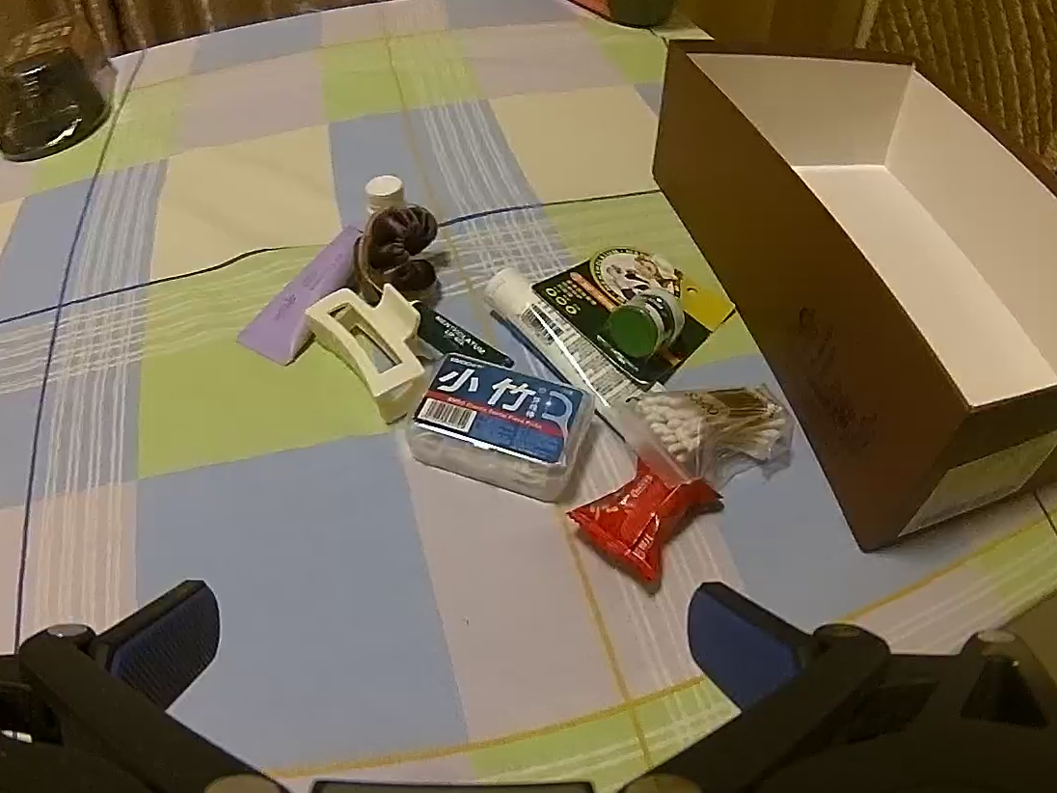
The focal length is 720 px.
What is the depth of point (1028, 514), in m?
0.330
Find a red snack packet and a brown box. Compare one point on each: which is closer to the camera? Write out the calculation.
Red snack packet: at (632, 522), depth ≈ 32.3 cm
Brown box: at (963, 343), depth ≈ 41.2 cm
Compare the depths: 32.3 < 41.2
Closer: red snack packet
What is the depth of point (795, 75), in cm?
46.9
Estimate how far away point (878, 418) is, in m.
0.301
